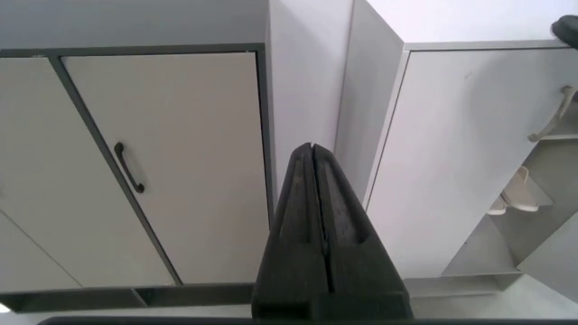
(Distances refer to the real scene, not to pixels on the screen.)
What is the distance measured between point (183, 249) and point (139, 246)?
0.093 m

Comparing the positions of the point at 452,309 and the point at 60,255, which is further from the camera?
the point at 452,309

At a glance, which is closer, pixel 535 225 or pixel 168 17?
pixel 168 17

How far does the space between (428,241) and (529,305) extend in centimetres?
52.8

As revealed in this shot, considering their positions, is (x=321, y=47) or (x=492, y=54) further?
(x=321, y=47)

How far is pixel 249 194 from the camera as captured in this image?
544mm

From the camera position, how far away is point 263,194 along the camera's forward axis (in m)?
0.547

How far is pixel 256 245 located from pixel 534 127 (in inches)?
21.62

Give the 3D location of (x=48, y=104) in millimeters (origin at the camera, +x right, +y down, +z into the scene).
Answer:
(-329, -85, 403)

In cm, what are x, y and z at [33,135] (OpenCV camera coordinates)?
(-37.8, -4.5, 43.7)

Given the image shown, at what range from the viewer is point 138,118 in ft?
1.396

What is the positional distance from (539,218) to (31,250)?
1203 millimetres

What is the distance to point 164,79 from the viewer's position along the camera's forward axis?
0.387 metres

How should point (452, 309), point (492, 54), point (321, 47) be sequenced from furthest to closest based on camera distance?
1. point (452, 309)
2. point (321, 47)
3. point (492, 54)

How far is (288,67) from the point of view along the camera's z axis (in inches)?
26.53

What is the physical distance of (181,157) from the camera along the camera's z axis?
477 mm

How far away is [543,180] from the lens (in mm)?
732

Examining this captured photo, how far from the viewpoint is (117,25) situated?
41.0cm

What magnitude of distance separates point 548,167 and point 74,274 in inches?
46.72

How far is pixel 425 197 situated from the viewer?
56.0 cm

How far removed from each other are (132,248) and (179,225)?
5.79 inches

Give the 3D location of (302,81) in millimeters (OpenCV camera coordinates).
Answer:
(33, -200, 699)

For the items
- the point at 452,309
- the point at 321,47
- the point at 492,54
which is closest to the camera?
the point at 492,54
